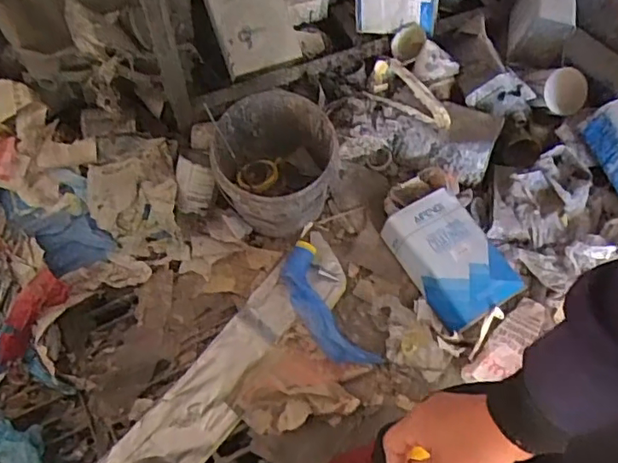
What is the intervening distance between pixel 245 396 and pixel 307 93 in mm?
732

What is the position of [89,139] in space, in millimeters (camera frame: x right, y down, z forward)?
(-532, -224, 1384)

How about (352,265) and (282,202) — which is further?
(352,265)

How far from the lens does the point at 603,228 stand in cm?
126.0

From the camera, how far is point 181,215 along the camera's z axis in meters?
1.336

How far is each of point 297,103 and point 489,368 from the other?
71.0 centimetres

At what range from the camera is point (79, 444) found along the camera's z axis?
3.857ft

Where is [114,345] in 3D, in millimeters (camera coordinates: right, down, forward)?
(-432, 253, 1272)

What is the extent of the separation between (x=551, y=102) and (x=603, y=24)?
0.240 meters

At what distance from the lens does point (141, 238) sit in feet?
4.414

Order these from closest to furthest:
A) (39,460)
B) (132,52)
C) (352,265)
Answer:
(39,460), (132,52), (352,265)

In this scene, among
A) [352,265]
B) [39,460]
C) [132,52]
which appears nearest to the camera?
[39,460]

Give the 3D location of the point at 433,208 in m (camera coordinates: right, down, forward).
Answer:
(0.279, -0.051, 1.283)

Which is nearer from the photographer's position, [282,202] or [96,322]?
[282,202]

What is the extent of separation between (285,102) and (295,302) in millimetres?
442

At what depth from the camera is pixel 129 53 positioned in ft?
4.022

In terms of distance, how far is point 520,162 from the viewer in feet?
4.583

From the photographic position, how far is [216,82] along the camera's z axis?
56.04 inches

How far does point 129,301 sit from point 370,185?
2.078 ft

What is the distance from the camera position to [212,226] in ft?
4.475

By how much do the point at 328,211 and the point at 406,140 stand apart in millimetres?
252

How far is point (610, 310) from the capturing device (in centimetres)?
39.6
